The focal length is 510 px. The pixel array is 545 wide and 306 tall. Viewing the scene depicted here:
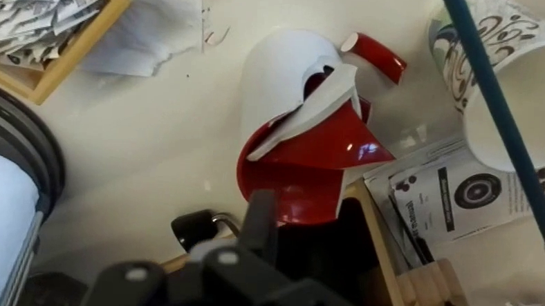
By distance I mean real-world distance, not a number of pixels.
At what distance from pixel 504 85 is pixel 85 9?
0.236 metres

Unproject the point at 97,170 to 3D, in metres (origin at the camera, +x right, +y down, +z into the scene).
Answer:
(-0.139, 0.014, 0.420)

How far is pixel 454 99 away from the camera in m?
0.297

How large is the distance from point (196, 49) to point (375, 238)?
0.629ft

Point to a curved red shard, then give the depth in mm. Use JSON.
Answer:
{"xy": [378, 56], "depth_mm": 361}

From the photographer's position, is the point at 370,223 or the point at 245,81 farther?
the point at 370,223

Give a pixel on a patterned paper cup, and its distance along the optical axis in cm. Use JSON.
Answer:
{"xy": [519, 30], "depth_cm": 26.5}

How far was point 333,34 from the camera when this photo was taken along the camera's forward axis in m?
0.357

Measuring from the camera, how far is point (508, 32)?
268 mm

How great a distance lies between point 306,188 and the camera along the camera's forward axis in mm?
315

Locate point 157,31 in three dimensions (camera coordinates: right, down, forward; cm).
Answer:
(-7.6, -8.1, 34.5)

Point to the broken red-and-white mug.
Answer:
(313,139)

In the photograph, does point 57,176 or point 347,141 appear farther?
point 57,176

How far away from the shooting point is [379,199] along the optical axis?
1.450ft

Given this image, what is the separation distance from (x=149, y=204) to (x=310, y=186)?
18.6cm

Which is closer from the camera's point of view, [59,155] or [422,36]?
[422,36]

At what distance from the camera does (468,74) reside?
0.909ft

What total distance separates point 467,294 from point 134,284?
1.680ft

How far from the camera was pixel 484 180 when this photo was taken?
1.478ft

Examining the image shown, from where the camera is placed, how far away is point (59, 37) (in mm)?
289
